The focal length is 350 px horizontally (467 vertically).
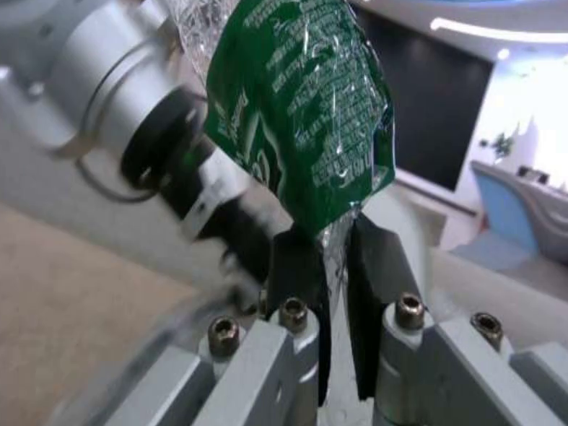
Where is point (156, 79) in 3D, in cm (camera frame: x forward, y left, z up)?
(22.1, 7.8, 6.1)

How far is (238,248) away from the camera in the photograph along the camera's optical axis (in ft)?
0.74

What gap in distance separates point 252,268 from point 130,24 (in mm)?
136

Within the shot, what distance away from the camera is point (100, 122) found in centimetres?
22.0

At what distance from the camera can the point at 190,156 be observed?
22.2 centimetres

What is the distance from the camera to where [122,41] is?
0.719ft

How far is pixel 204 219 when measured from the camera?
228 mm

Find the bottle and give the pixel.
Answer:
[304, 112]

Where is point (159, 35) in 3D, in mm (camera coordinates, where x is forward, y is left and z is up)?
(229, 78, 84)

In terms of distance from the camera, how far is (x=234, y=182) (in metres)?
0.23

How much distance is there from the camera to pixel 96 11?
8.71 inches

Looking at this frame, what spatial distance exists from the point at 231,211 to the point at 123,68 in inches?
3.56

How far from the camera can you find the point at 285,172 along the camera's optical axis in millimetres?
114
